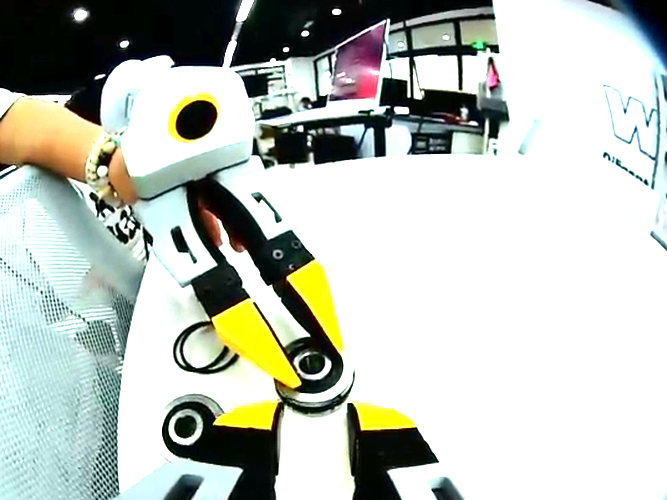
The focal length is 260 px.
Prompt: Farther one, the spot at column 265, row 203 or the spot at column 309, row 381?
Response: the spot at column 265, row 203

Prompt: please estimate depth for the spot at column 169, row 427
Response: 8.8 centimetres

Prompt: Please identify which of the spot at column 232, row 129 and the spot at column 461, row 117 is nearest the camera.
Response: the spot at column 232, row 129

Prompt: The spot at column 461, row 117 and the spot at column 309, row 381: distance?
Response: 246.4 centimetres

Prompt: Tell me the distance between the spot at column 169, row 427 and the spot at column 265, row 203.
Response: 13.1 centimetres

